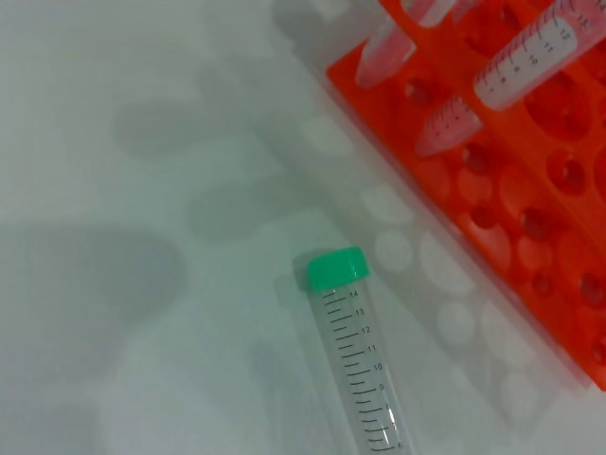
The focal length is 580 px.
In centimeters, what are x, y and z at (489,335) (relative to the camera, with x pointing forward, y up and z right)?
(22.7, -4.1, 7.5)

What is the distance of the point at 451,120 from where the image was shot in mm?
203

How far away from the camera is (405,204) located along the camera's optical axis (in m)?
0.232

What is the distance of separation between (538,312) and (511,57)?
0.347 ft

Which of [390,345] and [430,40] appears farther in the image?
[390,345]

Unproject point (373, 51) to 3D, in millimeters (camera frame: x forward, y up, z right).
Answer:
(212, 65, 28)

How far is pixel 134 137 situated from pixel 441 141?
0.111 metres

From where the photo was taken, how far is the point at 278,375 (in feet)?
0.640

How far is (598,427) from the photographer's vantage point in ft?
0.762

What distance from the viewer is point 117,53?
0.209 metres

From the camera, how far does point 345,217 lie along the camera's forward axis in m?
0.221

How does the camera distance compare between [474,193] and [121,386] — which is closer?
[121,386]

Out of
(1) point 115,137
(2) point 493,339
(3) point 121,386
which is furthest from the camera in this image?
(2) point 493,339

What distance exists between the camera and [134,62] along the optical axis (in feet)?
0.689

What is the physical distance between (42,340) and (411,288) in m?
0.130

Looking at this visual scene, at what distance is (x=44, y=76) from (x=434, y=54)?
13.0cm

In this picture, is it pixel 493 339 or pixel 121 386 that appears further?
pixel 493 339

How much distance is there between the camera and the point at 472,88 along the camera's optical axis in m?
0.188

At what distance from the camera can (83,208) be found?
190 mm

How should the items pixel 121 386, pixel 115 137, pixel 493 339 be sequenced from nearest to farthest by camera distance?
pixel 121 386
pixel 115 137
pixel 493 339

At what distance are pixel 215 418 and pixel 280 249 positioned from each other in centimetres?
6.1

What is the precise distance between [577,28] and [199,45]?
13.1 centimetres

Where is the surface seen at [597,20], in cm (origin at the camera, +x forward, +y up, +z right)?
(14.9, 5.4, 7.7)
